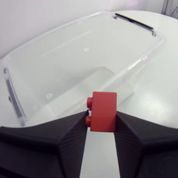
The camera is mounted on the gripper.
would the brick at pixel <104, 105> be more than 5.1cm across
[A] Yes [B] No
[B] No
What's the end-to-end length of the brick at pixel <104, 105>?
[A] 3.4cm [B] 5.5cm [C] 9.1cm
[A] 3.4cm
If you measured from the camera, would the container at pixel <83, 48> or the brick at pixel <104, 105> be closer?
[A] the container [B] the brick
[B] the brick
